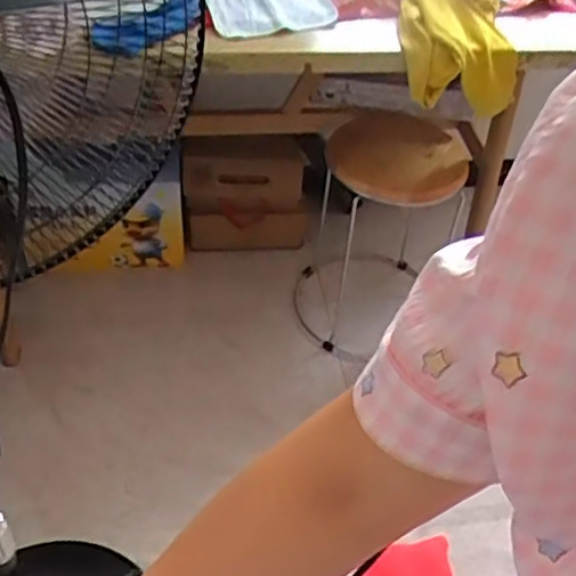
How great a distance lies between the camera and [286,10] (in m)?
1.143

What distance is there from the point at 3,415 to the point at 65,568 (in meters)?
0.330

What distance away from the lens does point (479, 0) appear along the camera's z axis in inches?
48.33

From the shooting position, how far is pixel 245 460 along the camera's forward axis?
1539mm

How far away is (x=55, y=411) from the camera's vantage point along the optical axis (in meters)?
1.487

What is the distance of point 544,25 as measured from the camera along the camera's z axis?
1283mm

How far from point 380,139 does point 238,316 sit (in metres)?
0.562

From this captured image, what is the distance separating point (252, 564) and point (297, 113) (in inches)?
49.94

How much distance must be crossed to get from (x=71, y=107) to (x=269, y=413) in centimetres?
96.8

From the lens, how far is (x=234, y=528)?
37.4 centimetres

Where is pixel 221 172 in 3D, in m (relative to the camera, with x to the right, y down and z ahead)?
(-0.158, -0.276, 1.751)

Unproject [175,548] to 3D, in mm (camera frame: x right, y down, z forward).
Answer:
(-60, 139, 389)

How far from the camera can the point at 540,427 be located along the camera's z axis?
0.253 meters

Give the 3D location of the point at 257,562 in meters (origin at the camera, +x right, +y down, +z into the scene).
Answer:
(-0.016, 0.141, 0.373)

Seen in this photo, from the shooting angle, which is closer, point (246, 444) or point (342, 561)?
point (342, 561)

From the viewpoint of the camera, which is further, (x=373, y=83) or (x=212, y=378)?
(x=212, y=378)

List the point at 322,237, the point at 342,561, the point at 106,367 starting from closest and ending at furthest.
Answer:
the point at 342,561 < the point at 106,367 < the point at 322,237

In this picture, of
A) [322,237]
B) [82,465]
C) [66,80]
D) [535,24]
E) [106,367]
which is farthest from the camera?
[322,237]

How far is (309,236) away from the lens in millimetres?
1858

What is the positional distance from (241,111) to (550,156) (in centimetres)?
123.6

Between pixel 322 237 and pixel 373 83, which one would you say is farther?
pixel 322 237

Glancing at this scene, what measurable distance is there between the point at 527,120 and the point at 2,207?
1071 millimetres

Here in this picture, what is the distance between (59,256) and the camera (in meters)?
0.715
